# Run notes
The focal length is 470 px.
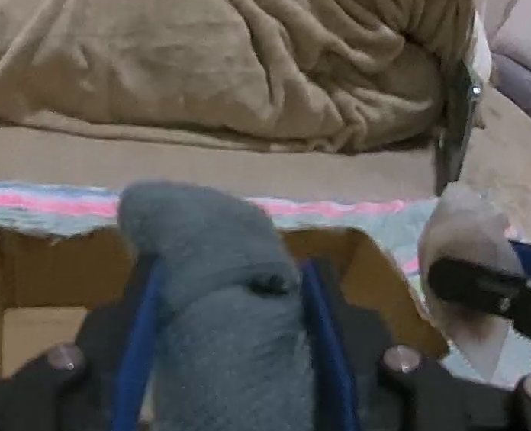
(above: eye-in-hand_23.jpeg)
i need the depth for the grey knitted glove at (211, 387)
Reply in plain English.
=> I'd say 10.0 centimetres.
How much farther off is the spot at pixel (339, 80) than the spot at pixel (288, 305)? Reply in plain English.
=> Looks like 48.7 centimetres.
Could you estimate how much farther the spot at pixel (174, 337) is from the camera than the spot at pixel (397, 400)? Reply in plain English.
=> My estimate is 3.4 centimetres.
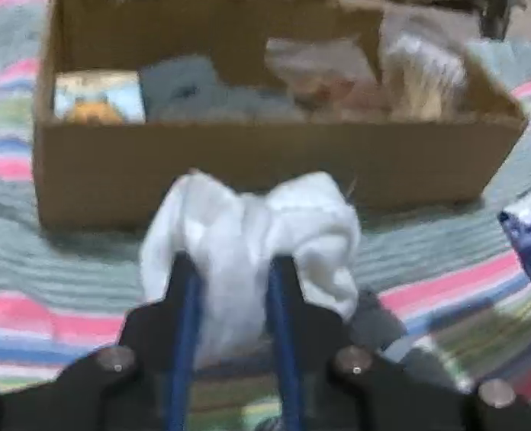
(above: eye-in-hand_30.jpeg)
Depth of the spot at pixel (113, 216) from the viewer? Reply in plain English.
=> 19.4 centimetres or so.
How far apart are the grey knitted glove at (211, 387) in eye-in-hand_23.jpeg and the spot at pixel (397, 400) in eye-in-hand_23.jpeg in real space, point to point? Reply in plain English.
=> Estimated: 4.3 centimetres.
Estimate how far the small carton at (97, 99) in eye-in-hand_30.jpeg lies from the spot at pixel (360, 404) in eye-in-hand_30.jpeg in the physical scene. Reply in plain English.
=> Estimated: 19.1 centimetres.
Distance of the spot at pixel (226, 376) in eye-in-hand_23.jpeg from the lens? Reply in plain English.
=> Its depth is about 10.2 centimetres.
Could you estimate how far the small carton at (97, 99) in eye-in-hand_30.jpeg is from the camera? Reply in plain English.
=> It's roughly 21.3 centimetres from the lens.
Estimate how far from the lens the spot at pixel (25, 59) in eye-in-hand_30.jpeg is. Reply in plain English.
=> The depth is 26.2 centimetres.
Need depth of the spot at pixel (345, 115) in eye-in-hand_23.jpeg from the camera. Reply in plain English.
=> Roughly 61.2 centimetres.
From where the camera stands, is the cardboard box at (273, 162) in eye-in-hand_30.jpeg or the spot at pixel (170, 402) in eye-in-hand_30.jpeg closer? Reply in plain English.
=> The nearer one is the spot at pixel (170, 402) in eye-in-hand_30.jpeg.
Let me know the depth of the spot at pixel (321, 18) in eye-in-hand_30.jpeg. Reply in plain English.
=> The spot at pixel (321, 18) in eye-in-hand_30.jpeg sits about 28.1 centimetres away.
